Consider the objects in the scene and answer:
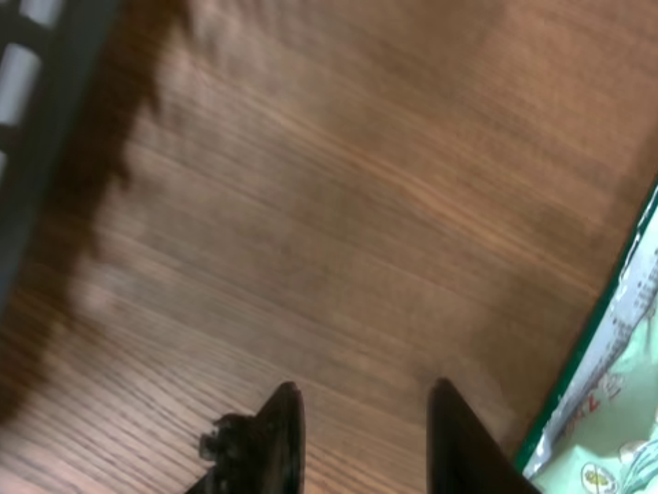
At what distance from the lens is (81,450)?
0.769ft

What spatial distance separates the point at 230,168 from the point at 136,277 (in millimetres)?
70

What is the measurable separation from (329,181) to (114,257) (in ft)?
0.357

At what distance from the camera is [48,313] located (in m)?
0.228

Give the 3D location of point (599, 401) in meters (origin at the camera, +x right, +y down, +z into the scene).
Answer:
(0.114, 0.065, 0.176)

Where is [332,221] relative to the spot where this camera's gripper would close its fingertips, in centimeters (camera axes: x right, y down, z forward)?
(-0.6, -4.6, 11.0)

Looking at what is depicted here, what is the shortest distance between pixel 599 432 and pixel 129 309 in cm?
21.5

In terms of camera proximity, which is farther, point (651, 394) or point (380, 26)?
point (380, 26)

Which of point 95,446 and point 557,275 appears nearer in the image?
point 557,275

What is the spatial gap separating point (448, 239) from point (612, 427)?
0.100 metres

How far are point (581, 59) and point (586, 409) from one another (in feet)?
0.499

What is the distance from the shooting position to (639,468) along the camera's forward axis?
0.150m

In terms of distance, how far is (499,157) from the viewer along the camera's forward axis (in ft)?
0.629

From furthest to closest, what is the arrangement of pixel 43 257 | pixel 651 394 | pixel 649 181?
pixel 43 257
pixel 649 181
pixel 651 394

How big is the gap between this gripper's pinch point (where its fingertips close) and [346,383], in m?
0.121

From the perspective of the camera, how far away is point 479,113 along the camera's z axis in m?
0.191

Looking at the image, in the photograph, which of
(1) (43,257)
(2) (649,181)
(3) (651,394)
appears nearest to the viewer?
(3) (651,394)

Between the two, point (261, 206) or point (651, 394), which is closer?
point (651, 394)

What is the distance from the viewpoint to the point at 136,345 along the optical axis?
0.734ft

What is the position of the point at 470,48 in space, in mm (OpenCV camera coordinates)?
(62, -87, 189)

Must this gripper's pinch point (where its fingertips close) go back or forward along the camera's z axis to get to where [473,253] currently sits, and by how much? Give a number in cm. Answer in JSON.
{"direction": "forward", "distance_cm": 10.3}

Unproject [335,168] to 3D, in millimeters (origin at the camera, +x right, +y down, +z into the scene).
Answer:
(3, -36, 202)

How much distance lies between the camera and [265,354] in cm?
21.6

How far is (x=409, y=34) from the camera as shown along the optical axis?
0.192m

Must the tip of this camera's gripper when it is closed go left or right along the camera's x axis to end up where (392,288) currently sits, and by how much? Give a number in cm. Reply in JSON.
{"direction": "right", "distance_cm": 2.2}

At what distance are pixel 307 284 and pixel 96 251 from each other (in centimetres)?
10.2

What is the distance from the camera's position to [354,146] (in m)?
0.200
